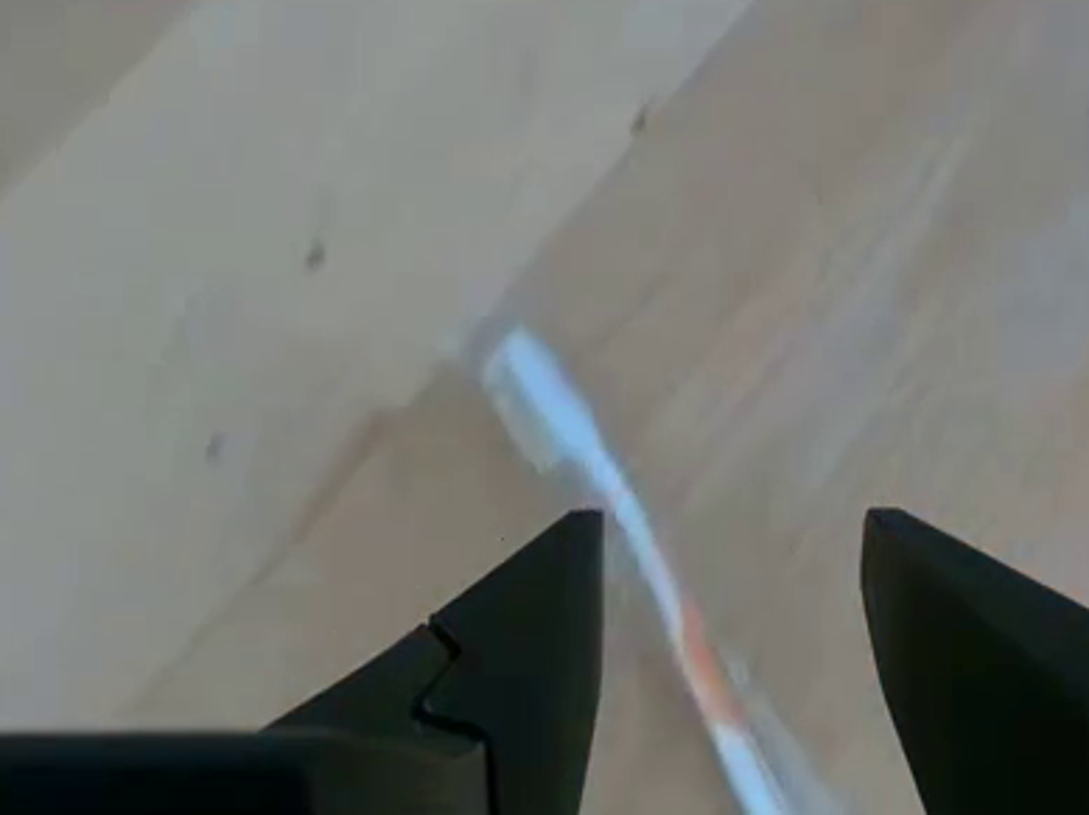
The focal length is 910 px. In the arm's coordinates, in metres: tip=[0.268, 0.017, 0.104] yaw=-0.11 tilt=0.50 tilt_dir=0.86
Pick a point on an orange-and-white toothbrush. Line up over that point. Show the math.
Orange-and-white toothbrush: at (580, 463)
Where the gripper would land: (554, 491)
Offset right in the picture ≈ 0.005 m
Offset up in the picture ≈ 0.007 m
Picture right, in the arm's axes = (cos(yaw), sin(yaw)) = (cos(-0.11), sin(-0.11)) = (0.994, -0.110)
Picture up, in the arm's axes = (-sin(yaw), cos(yaw)) = (0.110, 0.994)
Move = offset right × picture right + offset up × picture up = 0.005 × (0.994, -0.110) + 0.007 × (0.110, 0.994) = (0.006, 0.006) m
New position = tip + move = (0.268, 0.017) + (0.006, 0.006) = (0.274, 0.023) m
Distance to move = √(0.006² + 0.006²) = 0.008 m
Lined up already (within 0.02 m)? 0.008 < 0.02, so yes
